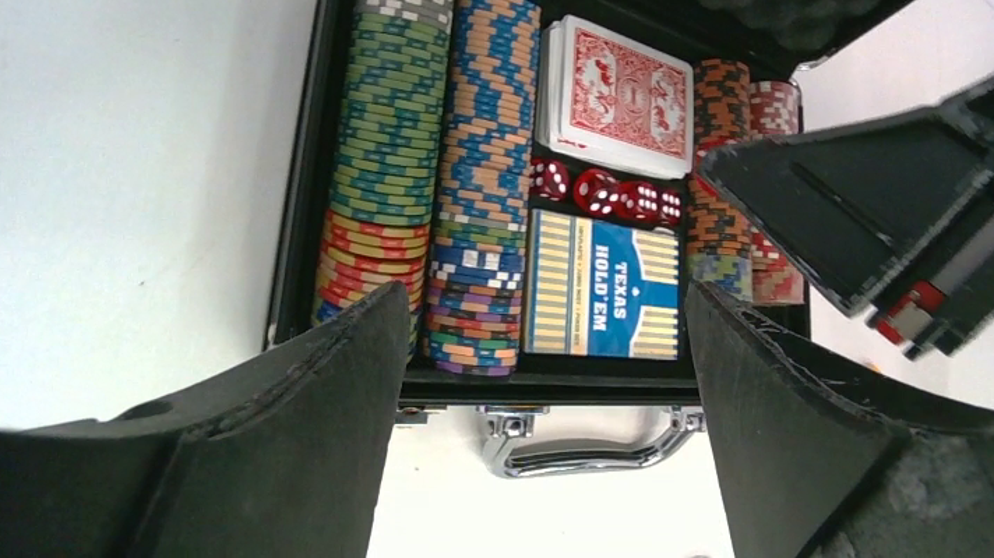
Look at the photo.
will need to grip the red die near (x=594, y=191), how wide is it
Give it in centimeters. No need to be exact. Best guess: 2 cm.
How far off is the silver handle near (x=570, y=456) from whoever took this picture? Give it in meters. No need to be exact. That's 0.29 m.
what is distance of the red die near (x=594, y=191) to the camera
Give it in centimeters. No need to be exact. The depth is 30 cm.
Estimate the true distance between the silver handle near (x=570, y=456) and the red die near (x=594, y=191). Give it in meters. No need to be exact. That's roughly 0.13 m.
